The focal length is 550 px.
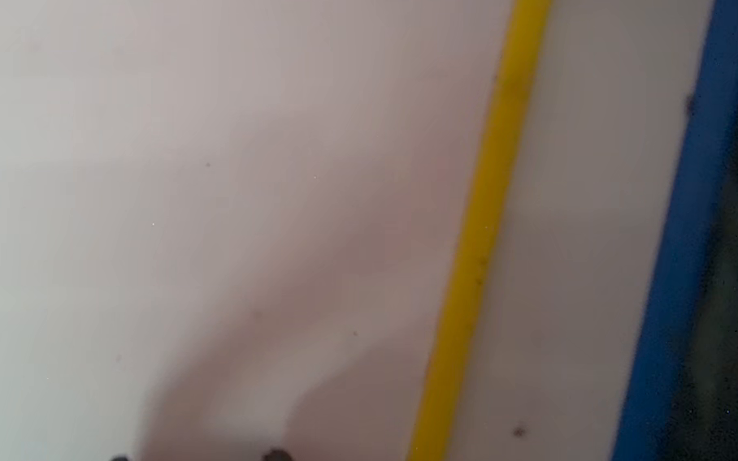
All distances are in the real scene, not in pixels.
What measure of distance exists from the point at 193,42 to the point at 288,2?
0.057 ft

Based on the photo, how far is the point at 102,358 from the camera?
94mm

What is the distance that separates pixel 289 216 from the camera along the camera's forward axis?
96 millimetres

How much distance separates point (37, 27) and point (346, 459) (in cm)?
9.1

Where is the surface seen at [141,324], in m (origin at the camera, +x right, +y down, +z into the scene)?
(-0.042, 0.016, 0.095)

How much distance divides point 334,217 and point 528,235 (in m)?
0.033

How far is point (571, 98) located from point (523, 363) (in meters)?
0.042

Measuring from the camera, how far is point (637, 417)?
0.111 meters

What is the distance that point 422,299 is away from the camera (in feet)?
0.339

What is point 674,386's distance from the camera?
0.364 ft

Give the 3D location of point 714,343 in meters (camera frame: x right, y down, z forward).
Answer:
(0.052, 0.016, 0.110)

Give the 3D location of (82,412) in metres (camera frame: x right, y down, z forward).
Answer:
(-0.054, 0.033, 0.095)

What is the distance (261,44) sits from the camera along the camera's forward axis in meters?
0.090

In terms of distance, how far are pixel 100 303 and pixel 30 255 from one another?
1.5 centimetres

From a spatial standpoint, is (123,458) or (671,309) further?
(671,309)

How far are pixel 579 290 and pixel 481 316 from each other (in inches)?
0.63

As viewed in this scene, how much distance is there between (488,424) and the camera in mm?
109

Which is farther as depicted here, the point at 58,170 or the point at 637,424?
the point at 637,424

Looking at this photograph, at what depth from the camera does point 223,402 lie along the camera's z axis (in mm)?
100

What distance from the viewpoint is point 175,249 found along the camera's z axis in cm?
9.3
